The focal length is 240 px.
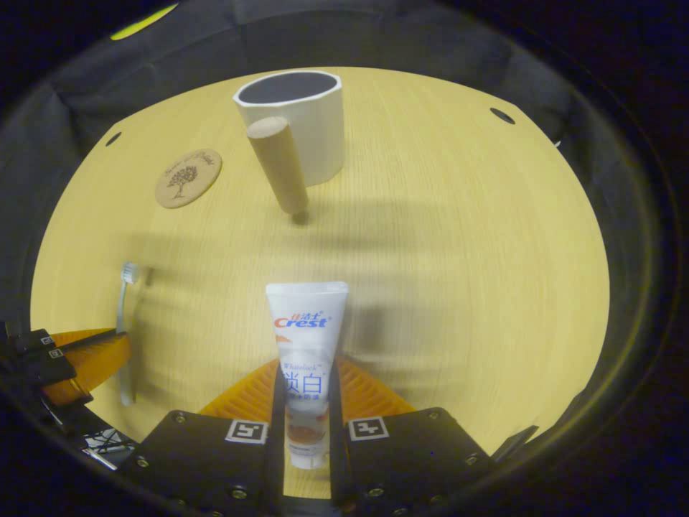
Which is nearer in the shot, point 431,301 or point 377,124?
point 431,301

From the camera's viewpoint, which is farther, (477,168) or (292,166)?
(477,168)

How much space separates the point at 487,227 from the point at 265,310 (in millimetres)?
190

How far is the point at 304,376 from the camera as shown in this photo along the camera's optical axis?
107mm

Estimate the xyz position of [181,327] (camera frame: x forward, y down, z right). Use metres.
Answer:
(0.134, 0.060, -0.121)

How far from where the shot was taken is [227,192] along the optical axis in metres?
0.173

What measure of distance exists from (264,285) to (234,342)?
50 millimetres

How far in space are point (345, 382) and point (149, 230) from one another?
0.222 metres

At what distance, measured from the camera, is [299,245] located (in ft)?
0.514

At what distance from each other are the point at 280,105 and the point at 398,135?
152 mm

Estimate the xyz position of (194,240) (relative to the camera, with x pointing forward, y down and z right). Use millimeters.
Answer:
(157, -17, -120)

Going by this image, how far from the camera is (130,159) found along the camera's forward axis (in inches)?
8.13

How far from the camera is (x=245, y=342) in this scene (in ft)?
0.439

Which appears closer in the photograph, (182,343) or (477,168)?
(182,343)

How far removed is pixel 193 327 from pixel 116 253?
0.146 m

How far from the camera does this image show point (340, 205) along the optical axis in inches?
6.63

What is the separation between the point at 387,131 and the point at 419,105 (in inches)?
4.07

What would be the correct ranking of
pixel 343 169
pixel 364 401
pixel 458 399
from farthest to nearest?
pixel 343 169 > pixel 458 399 > pixel 364 401

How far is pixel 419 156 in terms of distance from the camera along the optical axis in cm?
19.1

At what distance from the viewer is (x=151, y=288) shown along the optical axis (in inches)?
5.60

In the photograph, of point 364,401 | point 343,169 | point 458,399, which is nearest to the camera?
point 364,401

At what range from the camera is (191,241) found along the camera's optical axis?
0.514ft

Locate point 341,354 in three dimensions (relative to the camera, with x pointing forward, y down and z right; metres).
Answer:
(0.134, 0.069, 0.000)
